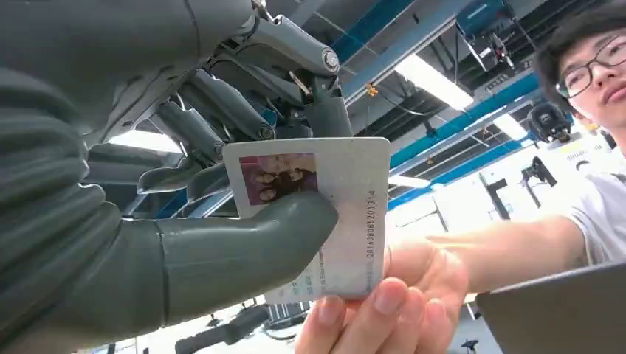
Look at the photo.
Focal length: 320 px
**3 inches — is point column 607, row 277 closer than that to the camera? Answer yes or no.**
No.

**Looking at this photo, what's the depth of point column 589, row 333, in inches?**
7.5 inches.

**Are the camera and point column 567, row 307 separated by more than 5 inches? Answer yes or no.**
Yes.

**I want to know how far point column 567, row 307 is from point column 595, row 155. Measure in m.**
1.643 metres.

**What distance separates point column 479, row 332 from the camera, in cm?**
218.6 centimetres.

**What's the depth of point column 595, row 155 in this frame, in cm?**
141.0 centimetres.

